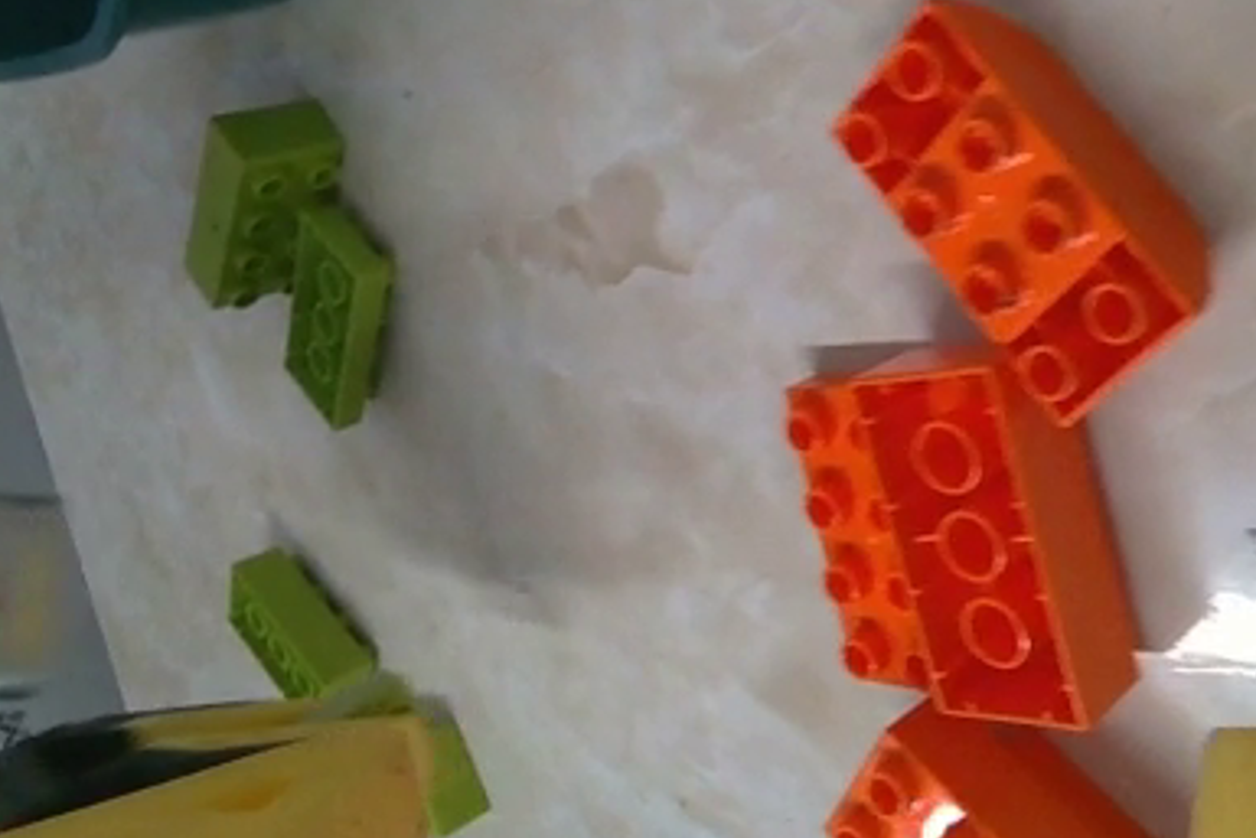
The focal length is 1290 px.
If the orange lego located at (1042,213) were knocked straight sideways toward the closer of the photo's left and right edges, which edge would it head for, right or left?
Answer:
Right
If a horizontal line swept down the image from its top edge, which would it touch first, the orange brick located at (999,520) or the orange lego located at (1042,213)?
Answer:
The orange lego
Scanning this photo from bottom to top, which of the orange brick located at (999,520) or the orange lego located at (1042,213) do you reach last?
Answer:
The orange lego
